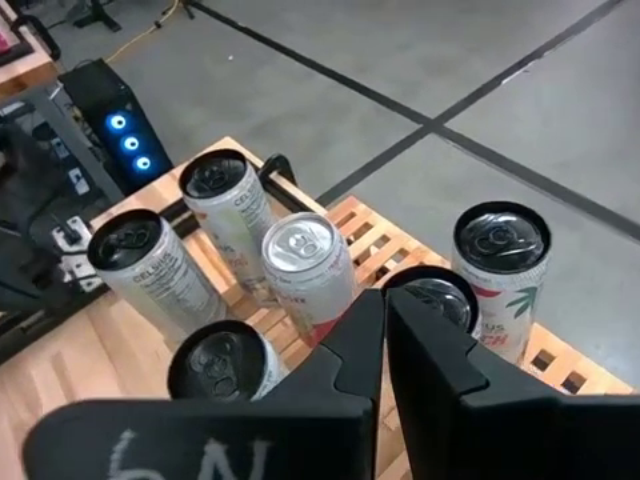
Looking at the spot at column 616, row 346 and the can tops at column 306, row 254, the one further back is the spot at column 616, row 346.
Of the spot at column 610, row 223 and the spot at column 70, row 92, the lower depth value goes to the spot at column 610, row 223.
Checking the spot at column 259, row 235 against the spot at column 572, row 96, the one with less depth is the spot at column 259, row 235.
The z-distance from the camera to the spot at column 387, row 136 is 2.1m.
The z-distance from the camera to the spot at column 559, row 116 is 2.0m.
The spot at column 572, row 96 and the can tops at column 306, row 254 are 2.3m apart.
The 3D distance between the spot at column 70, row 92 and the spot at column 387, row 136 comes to 1.5m.
